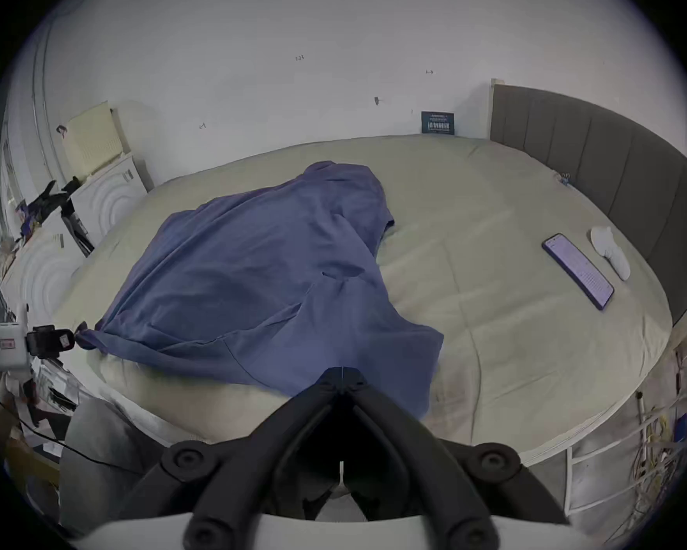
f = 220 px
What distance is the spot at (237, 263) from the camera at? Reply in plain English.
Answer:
In this image, the depth of the spot at (237, 263) is roughly 33.1 cm.
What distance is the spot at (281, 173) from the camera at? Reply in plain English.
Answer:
In this image, the depth of the spot at (281, 173) is roughly 65.2 cm.
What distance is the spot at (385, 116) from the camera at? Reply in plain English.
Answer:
In this image, the depth of the spot at (385, 116) is roughly 90.4 cm.
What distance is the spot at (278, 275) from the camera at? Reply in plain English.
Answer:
In this image, the depth of the spot at (278, 275) is roughly 30.8 cm.
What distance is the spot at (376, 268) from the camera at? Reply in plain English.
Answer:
In this image, the depth of the spot at (376, 268) is roughly 28.6 cm.
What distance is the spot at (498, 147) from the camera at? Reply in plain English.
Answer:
In this image, the depth of the spot at (498, 147) is roughly 64.4 cm.
